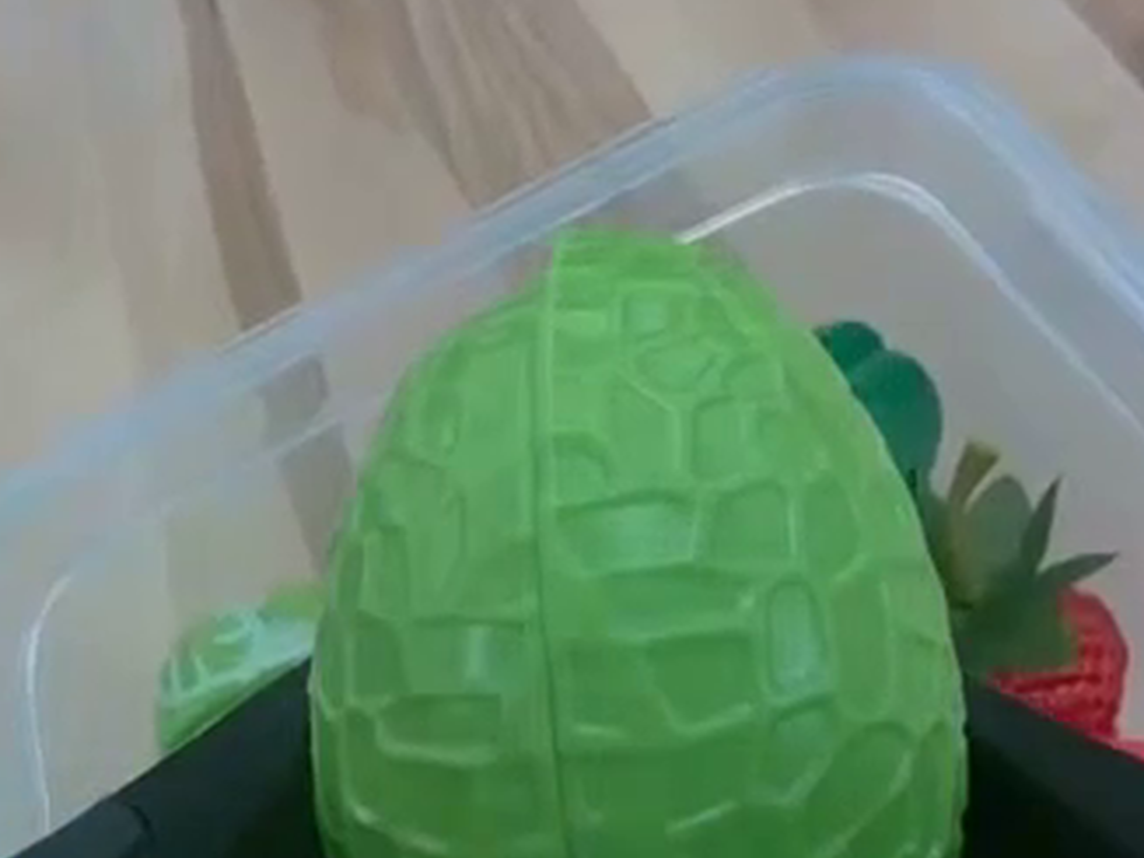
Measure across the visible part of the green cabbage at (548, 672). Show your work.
True size ~ 4.3 cm
Endpoints: (313, 672), (960, 672)
Apparent size = 960 - 313 = 647 px
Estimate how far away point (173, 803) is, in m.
0.072
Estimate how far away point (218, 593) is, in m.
0.229
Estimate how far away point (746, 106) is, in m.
0.251
